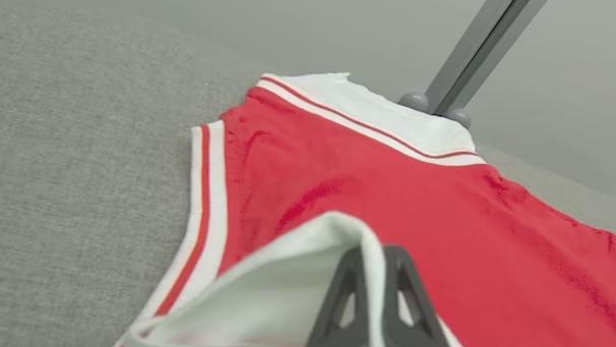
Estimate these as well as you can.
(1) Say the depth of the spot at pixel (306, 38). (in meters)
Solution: 0.631 meters.
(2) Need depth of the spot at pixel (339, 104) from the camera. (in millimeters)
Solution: 326 millimeters.
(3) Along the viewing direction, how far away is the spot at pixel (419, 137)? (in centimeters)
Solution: 33.1 centimeters.
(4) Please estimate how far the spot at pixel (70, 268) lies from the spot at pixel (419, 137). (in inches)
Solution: 8.7 inches.
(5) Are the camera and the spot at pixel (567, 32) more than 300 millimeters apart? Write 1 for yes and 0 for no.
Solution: 1
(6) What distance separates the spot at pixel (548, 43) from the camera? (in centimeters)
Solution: 61.2 centimeters.
